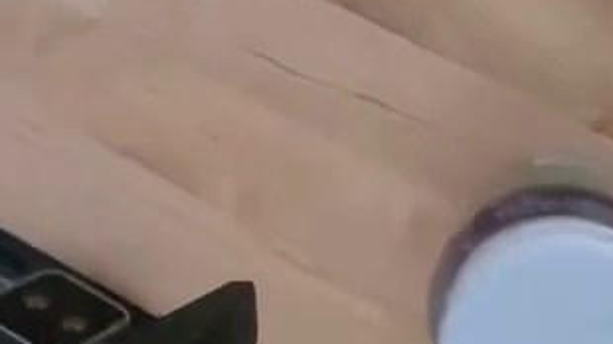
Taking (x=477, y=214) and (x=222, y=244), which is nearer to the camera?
(x=477, y=214)

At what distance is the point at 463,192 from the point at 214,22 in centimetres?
11.7

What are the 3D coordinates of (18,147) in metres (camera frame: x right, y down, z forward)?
(-0.121, -0.010, 0.298)

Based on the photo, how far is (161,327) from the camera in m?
0.089

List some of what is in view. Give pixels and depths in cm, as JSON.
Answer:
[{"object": "white-capped bottle", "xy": [554, 341], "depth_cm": 11.7}]

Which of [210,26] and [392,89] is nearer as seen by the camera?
[392,89]

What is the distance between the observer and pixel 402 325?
9.66 inches

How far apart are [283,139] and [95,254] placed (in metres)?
0.100

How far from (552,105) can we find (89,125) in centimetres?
18.7

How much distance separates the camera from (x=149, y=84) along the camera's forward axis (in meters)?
0.272

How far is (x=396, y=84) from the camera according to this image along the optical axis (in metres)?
0.237

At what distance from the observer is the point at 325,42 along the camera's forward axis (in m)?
0.244

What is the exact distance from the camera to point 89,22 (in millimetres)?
279

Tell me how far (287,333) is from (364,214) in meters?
0.060

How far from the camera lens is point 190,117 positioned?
0.877 ft

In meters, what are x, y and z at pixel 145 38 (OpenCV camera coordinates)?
(-0.062, -0.053, 0.271)

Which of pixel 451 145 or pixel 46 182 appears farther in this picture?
pixel 46 182

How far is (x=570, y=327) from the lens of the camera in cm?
11.6
